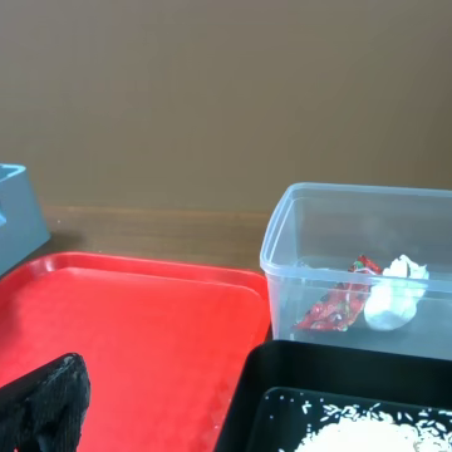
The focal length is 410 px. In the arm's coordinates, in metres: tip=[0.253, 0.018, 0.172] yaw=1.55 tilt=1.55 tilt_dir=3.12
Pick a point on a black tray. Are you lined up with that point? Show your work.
Black tray: at (408, 381)
Spot straight below the gripper: below the image
Gap right in the image ≈ 0.094 m
Gap up in the image ≈ 0.153 m
Image right, in the arm's axes = (cos(yaw), sin(yaw)) = (cos(1.55), sin(1.55)) = (0.021, 1.000)
Image up, in the arm's axes = (-sin(yaw), cos(yaw)) = (-1.000, 0.021)
Move = gap right · image right + gap up · image up = 0.094 · (0.021, 1.000) + 0.153 · (-1.000, 0.021) = (-0.151, 0.097) m
Target = tip + move = (0.253, 0.018) + (-0.151, 0.097) = (0.102, 0.115) m
Distance to move = √((-0.151)² + 0.097²) = 0.179 m
Lined up (within 0.02 m)? 0.179 ≥ 0.02, so no
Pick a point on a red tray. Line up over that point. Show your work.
Red tray: at (163, 320)
Spot straight below the gripper: below the image
Gap right in the image ≈ -0.117 m
Gap up in the image ≈ 0.248 m
Image right, in the arm's axes = (cos(yaw), sin(yaw)) = (cos(1.55), sin(1.55)) = (0.021, 1.000)
Image up, in the arm's axes = (-sin(yaw), cos(yaw)) = (-1.000, 0.021)
Move = gap right · image right + gap up · image up = -0.117 · (0.021, 1.000) + 0.248 · (-1.000, 0.021) = (-0.250, -0.112) m
Target = tip + move = (0.253, 0.018) + (-0.250, -0.112) = (0.003, -0.094) m
Distance to move = √((-0.250)² + (-0.112)²) = 0.274 m
Lined up to begin with (within 0.02 m)? 0.274 ≥ 0.02, so no
